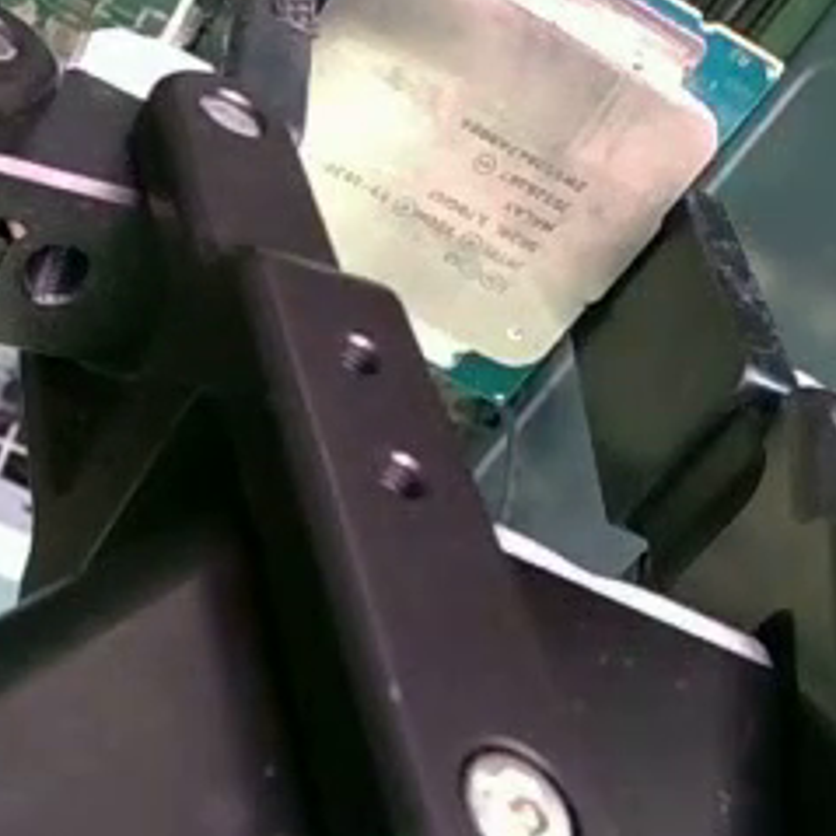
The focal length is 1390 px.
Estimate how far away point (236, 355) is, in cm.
8.7
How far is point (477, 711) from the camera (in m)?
0.07
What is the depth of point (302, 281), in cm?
9.2
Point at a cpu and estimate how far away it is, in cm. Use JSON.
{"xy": [508, 148], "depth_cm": 14.7}
